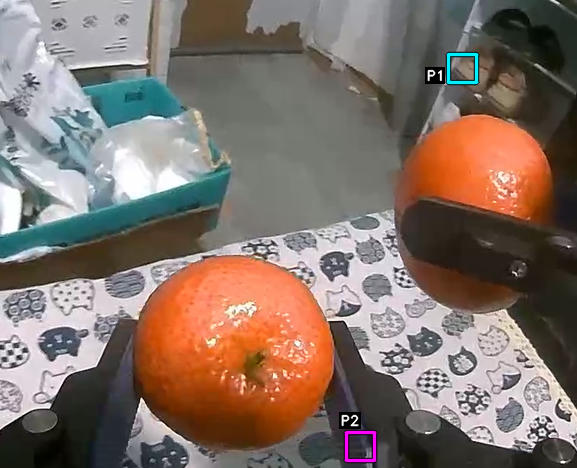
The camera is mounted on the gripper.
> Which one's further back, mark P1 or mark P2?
Mark P1
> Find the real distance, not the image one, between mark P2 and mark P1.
About 126.1 centimetres
